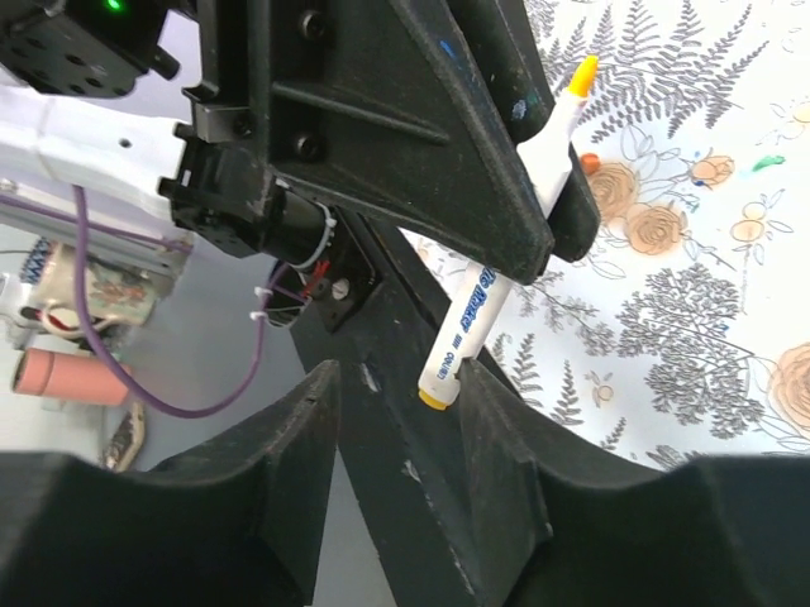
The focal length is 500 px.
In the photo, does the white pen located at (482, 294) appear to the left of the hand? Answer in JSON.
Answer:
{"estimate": false}
